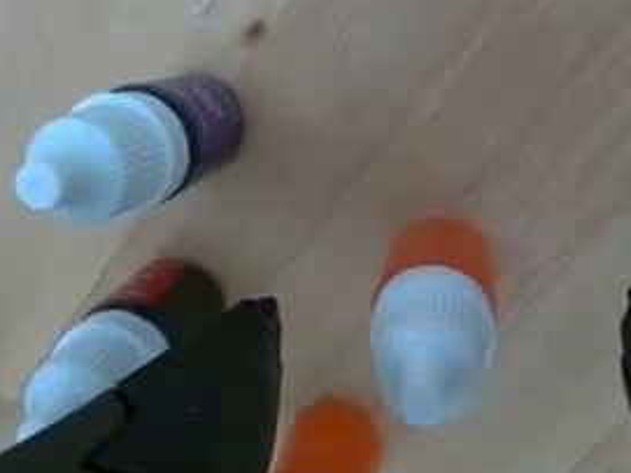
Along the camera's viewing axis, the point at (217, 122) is 13 cm out.
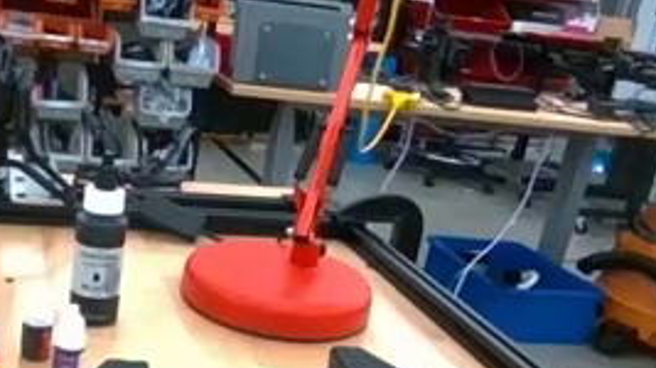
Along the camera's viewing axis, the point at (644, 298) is 302 cm out.
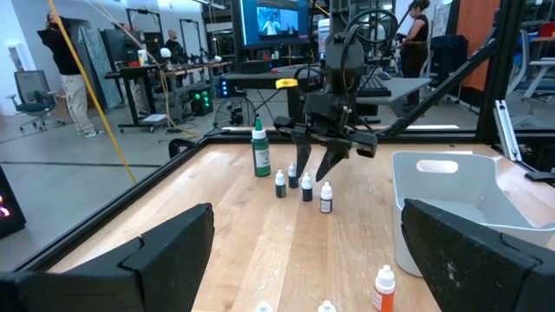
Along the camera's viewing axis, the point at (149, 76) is 380 cm out.
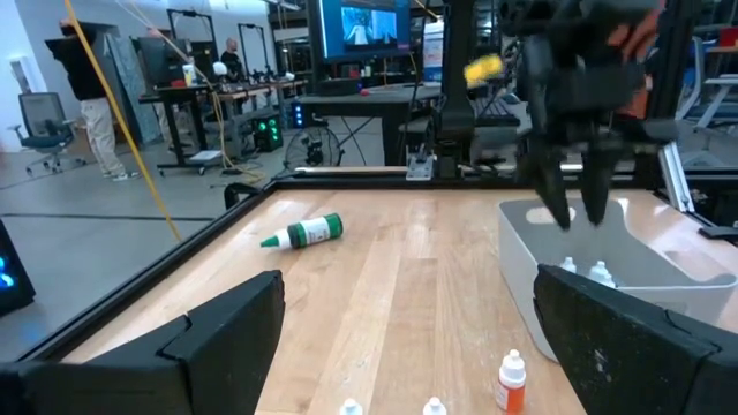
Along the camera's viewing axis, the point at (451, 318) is 38 cm out.
